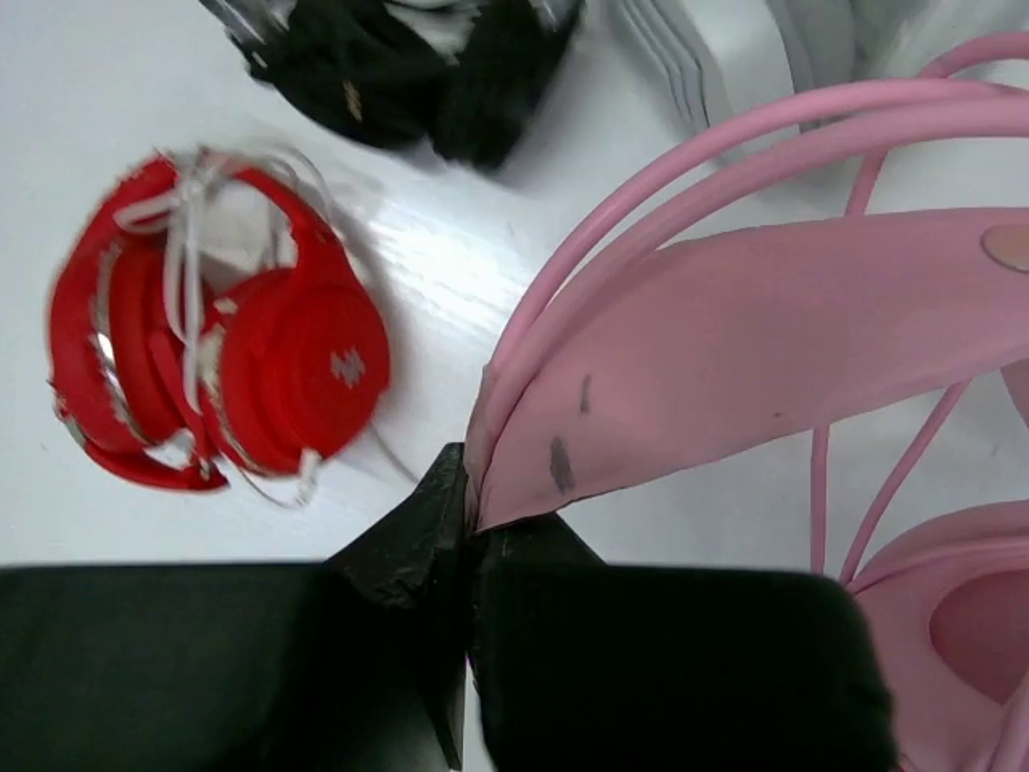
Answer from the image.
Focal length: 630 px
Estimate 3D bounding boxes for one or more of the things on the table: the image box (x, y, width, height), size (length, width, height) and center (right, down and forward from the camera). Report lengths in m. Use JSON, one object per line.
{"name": "red headphones", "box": [48, 156, 343, 335], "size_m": [0.139, 0.131, 0.077], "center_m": [-0.123, -0.027, 0.275]}

